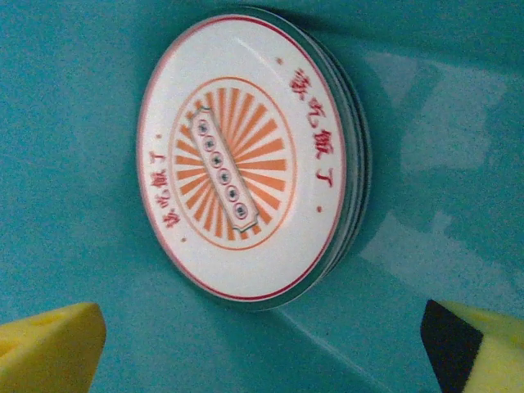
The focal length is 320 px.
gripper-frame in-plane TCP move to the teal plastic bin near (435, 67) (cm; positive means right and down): (+8, -6)
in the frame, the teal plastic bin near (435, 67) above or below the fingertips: above
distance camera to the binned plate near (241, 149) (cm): 20
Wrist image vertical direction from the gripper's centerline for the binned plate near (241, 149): up
